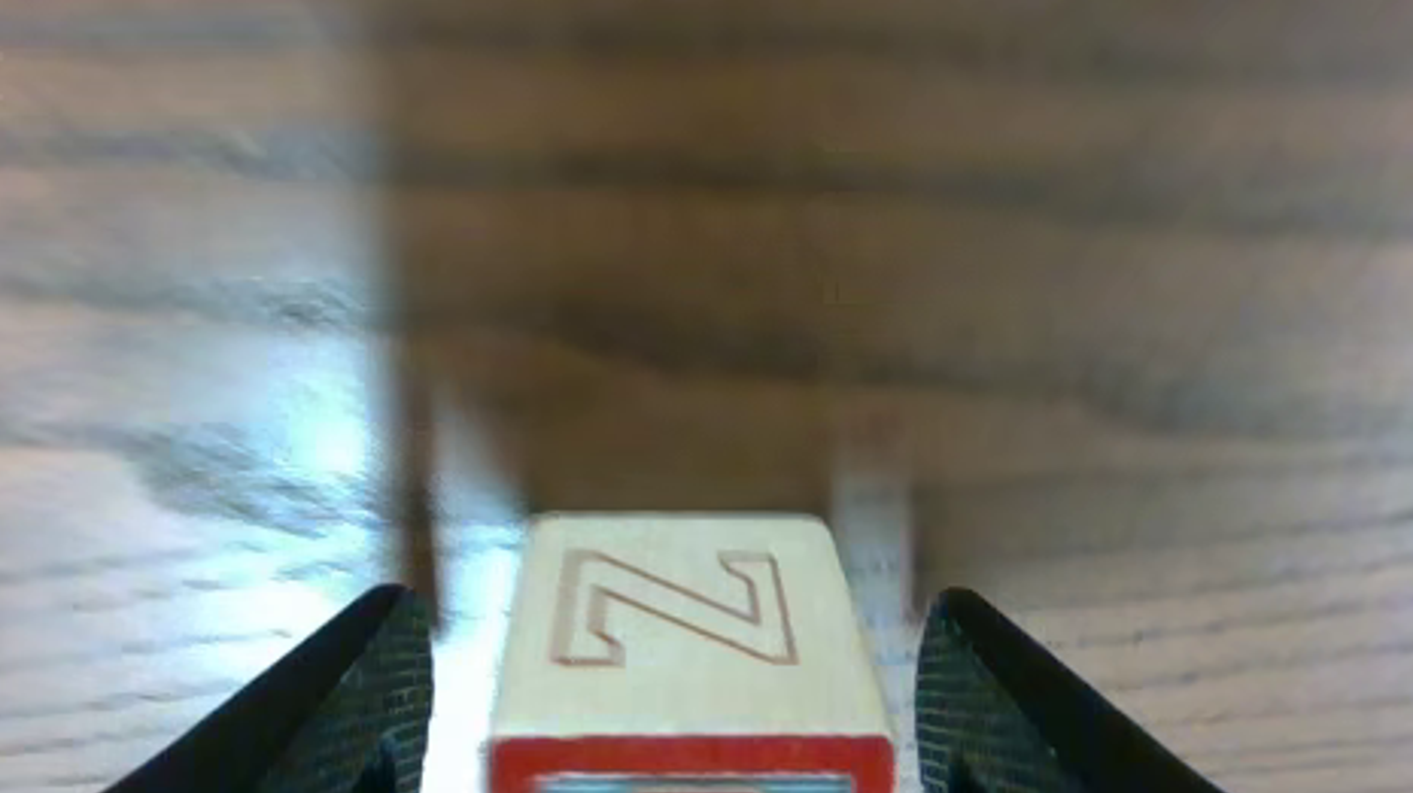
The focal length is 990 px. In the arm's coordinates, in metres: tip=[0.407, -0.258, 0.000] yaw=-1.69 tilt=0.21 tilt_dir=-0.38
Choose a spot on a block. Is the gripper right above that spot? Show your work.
Block: pixel (688, 703)
Going straight down, the gripper lands at: (652, 606)
Error right in the image ≈ 0.002 m
Error up in the image ≈ 0.010 m (as if seen from straight overhead; perspective puts the point's pixel below the landing spot)
Image right, in the arm's axes = (cos(yaw), sin(yaw)) = (cos(-1.69), sin(-1.69)) = (-0.119, -0.993)
Image up, in the arm's axes = (-sin(yaw), cos(yaw)) = (0.993, -0.119)
Move = error right × image right + error up × image up = 0.002 × (-0.119, -0.993) + 0.010 × (0.993, -0.119) = (0.010, -0.003) m
Goal = tip + move = (0.407, -0.258) + (0.010, -0.003) = (0.417, -0.261) m
Distance to move = √(0.010² + (-0.003)²) = 0.010 m
Lined up (within 0.02 m)? 0.010 < 0.02, so yes
